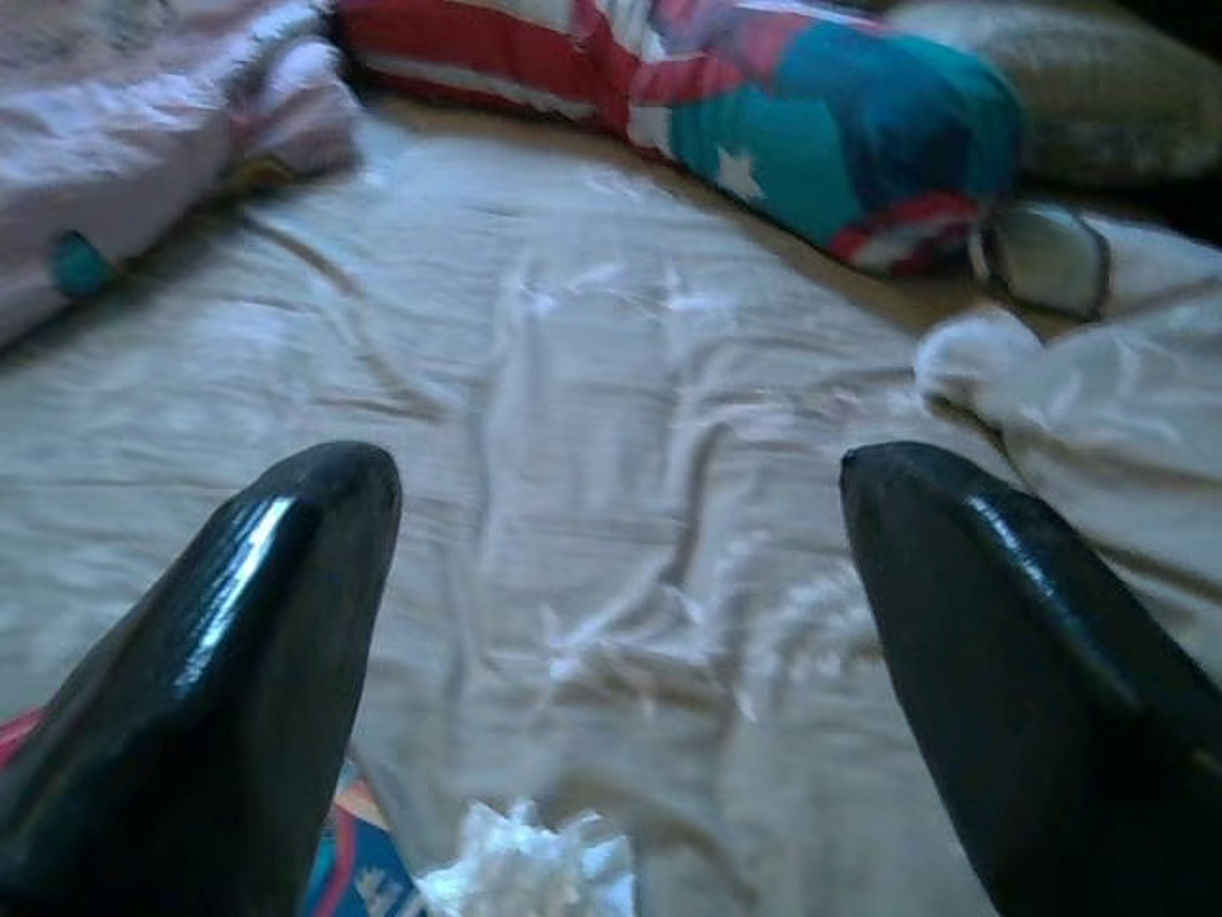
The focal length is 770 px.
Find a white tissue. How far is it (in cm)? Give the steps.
Pixel: (516, 868)
Edges: (457, 859), (631, 859)
Size in the image = 631 - 457 = 174 px
Physical size ≈ 7.6 cm
Distance from the camera = focal length * physical size / size in the image = 770 * 7.6 / 174 = 33.6 cm
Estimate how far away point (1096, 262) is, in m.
0.722
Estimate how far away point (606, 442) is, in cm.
56.2
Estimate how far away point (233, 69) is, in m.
0.749
